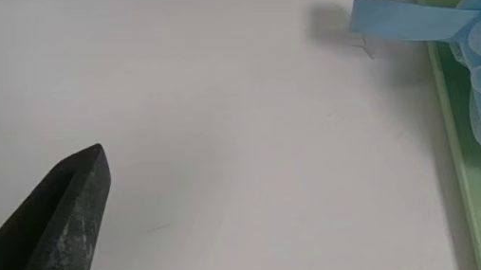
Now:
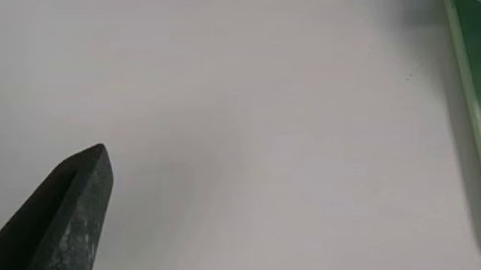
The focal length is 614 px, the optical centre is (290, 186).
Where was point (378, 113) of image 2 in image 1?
[367, 170]
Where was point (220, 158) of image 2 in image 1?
[215, 214]
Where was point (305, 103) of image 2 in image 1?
[297, 161]
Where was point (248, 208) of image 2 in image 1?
[241, 263]
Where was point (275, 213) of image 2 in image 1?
[268, 268]
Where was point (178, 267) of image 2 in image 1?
out of view
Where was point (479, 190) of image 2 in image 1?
[465, 246]
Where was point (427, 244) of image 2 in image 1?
out of view
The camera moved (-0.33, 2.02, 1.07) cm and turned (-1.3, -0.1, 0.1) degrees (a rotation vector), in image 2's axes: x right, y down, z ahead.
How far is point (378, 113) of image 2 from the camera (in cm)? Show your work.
Match in image 1: (367, 170)
Lens distortion: small
With the camera's turn undone = (367, 170) rotated by (1.3, 0.1, -0.1) degrees = (368, 156)
Disparity in y = 156 - 113 = 43 px
Pixels from centre = 156 - 186 = -30 px
Depth = (focal length × move down - pixels from centre × move ahead) / disparity = (614 × 2.02 - (-30) × 1.07) / 43 = (1240.28 - (-32.1)) / 43 = 1272.38 / 43 = 29.6 cm
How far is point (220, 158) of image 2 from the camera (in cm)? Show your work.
Match in image 1: (215, 214)
Lens distortion: small
With the camera's turn undone = (215, 214) rotated by (1.3, 0.1, -0.1) degrees = (216, 200)
Disparity in y = 200 - 158 = 42 px
Pixels from centre = 200 - 186 = 14 px
Depth = (focal length × move down - pixels from centre × move ahead) / disparity = (614 × 2.02 - 14 × 1.07) / 42 = (1240.28 - 14.98) / 42 = 1225.3 / 42 = 29.2 cm
